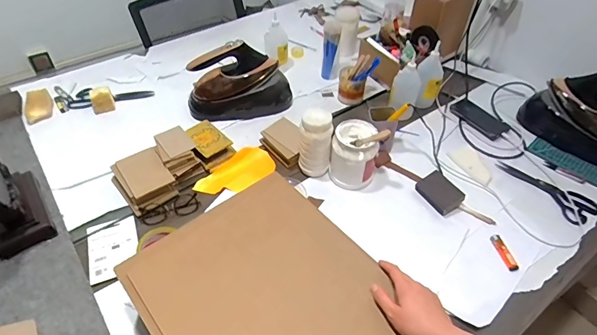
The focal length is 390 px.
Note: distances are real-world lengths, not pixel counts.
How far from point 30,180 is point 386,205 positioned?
873 mm

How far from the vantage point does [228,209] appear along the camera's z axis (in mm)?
691

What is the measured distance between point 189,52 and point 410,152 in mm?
838

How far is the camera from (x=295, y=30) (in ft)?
5.153

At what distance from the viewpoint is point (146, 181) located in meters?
0.925

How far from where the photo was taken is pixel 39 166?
101.0 centimetres

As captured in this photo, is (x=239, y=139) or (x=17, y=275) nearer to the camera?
(x=17, y=275)

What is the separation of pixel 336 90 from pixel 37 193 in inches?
34.35

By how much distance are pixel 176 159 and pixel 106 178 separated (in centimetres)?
20.1

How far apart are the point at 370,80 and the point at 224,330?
37.99 inches

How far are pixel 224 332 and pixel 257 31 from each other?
0.976 m

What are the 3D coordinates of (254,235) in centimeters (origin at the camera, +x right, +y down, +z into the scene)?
(-7.5, 11.8, 67.2)

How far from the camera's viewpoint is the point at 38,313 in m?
0.751

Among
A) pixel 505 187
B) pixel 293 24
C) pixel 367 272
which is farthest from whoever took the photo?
pixel 293 24

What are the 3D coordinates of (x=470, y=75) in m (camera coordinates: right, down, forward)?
(0.593, -0.317, 1.341)

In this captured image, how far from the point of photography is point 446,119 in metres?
1.194

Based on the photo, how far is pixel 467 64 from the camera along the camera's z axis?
134.0 cm

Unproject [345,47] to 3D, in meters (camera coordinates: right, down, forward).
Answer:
(0.168, -0.430, 1.393)

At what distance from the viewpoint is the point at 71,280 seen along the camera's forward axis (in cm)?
80.3

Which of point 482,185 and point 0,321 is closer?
point 0,321

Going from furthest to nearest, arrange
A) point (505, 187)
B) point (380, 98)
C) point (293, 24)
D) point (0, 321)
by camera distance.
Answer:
1. point (293, 24)
2. point (380, 98)
3. point (505, 187)
4. point (0, 321)

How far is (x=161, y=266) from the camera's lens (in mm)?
638

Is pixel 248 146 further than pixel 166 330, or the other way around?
pixel 248 146
